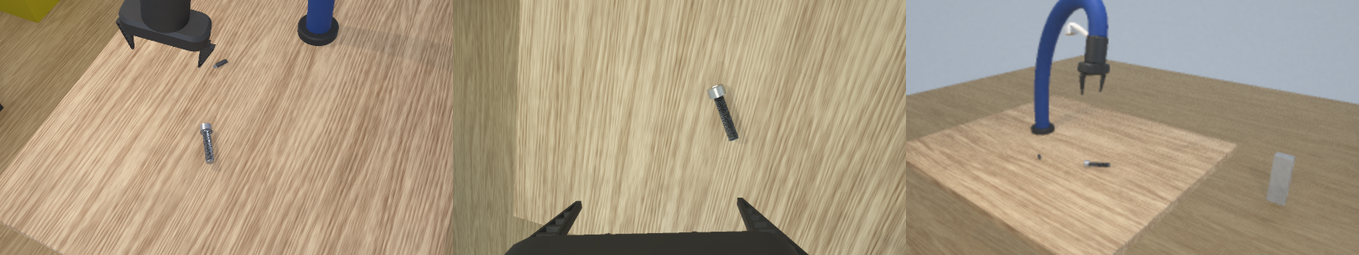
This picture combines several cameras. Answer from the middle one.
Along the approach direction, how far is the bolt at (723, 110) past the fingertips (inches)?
about 9.0 inches
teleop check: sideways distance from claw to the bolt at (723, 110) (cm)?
7.9 centimetres to the right
